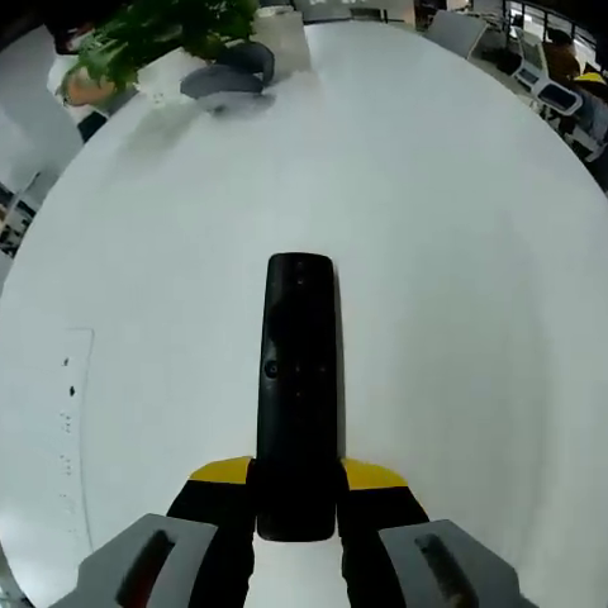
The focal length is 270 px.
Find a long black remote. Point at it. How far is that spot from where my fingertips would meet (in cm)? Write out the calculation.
Where the fingertips would meet: pixel (294, 426), depth ≈ 12.4 cm
Long black remote: pixel (295, 468), depth ≈ 10.5 cm
Forward = object depth − fingertip depth = 10.5 − 12.4 = -1.9 cm
Right of the fingertips ≈ 0.1 cm
Down from the fingertips ≈ 1.2 cm
Straight-line distance = √(forward² + right² + down²) = √((-1.9)² + 0.1² + 1.2²) = 2.2 cm
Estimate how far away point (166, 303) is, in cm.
18.2
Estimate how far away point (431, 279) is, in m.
0.148
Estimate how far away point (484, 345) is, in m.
0.128
